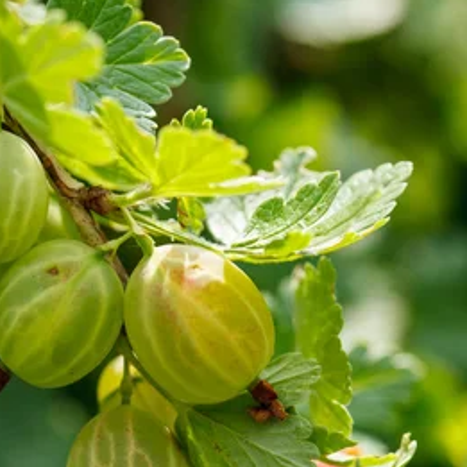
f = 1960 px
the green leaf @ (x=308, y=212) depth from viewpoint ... 27.2 cm
